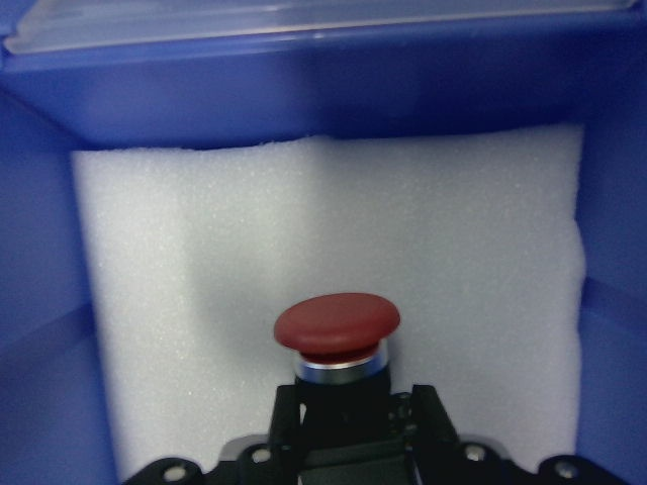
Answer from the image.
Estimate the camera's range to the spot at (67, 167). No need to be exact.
6 inches.
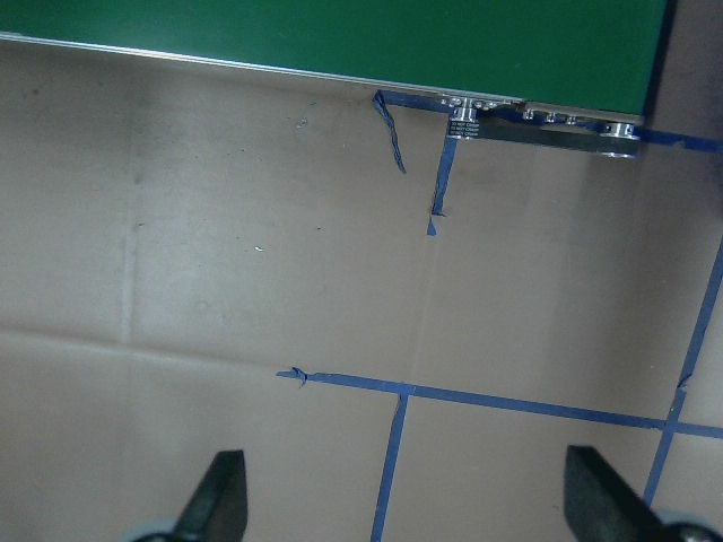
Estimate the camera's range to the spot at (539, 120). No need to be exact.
14 inches.
